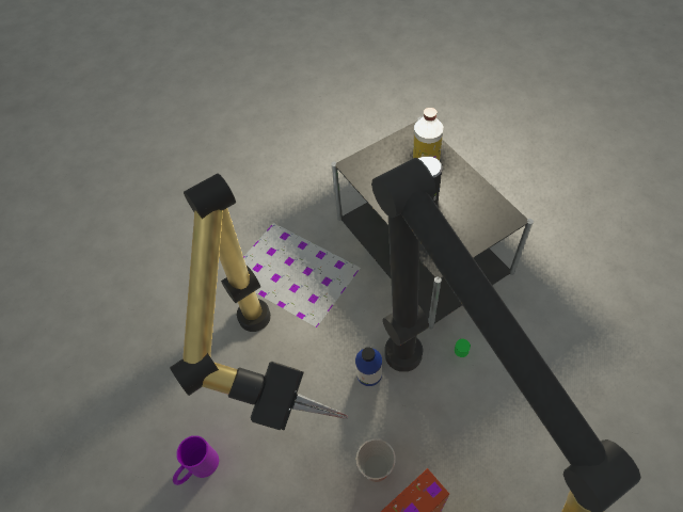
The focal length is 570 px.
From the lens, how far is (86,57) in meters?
2.119

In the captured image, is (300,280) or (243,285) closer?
(243,285)

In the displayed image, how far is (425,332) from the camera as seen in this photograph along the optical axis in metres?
1.431

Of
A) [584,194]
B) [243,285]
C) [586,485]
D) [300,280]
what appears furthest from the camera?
[584,194]

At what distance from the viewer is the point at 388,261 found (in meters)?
1.548

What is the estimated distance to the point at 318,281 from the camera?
1.535 m

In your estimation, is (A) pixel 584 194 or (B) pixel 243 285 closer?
(B) pixel 243 285

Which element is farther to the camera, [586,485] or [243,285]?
[243,285]

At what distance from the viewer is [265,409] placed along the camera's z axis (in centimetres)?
105.8

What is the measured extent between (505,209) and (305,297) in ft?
1.832

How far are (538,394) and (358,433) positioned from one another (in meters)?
0.594

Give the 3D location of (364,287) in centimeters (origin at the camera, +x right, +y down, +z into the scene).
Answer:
(6.2, 8.4, 151.5)

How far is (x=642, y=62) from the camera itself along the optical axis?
1.942 metres

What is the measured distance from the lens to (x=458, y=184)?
1393 millimetres

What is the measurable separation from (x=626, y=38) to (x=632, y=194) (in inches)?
29.32

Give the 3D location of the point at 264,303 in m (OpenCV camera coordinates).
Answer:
(-0.197, 0.121, 1.468)

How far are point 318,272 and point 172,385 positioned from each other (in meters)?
0.462

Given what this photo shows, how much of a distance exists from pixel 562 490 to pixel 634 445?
0.201m

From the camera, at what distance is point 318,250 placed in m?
1.590

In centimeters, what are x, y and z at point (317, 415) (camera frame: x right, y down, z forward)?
(-5.5, 37.2, 133.4)

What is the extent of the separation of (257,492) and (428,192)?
778mm

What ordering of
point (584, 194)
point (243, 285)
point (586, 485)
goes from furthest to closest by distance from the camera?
point (584, 194) > point (243, 285) > point (586, 485)

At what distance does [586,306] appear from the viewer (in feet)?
4.725
